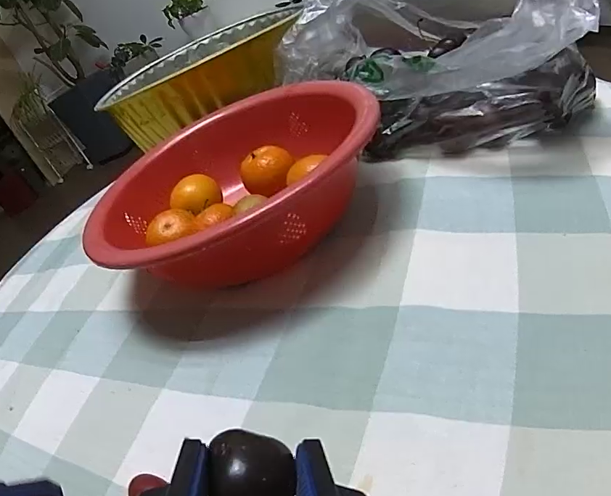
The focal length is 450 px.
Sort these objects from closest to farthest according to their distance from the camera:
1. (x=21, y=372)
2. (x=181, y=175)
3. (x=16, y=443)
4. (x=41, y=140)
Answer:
(x=16, y=443) < (x=21, y=372) < (x=181, y=175) < (x=41, y=140)

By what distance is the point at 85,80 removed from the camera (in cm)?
223.1

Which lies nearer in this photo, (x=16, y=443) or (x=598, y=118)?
(x=16, y=443)

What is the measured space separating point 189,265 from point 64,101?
2.626m

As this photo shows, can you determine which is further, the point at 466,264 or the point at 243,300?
the point at 243,300

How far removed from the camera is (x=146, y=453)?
176 mm

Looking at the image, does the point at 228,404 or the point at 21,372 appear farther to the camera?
the point at 21,372

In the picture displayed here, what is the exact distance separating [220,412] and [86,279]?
0.215 m

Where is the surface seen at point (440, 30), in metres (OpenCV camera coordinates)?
(0.126, -0.204, 0.362)

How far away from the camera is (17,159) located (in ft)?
9.168

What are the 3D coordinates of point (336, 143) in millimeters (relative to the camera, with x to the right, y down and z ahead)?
(22, -72, 298)

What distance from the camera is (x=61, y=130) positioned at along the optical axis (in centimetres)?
259.1

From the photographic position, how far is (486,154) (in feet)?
0.901

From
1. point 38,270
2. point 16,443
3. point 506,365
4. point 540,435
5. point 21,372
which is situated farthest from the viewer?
point 38,270

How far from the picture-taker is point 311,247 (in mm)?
245

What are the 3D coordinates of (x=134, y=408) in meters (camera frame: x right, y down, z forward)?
(-0.086, 0.080, 0.202)

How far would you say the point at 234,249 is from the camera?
0.206 m

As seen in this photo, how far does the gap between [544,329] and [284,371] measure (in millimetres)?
114

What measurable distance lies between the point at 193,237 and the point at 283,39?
0.771 ft

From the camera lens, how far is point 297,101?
31.7cm

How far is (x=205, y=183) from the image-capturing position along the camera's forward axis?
0.308 metres

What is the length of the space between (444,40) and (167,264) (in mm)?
321

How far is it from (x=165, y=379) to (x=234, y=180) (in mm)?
180
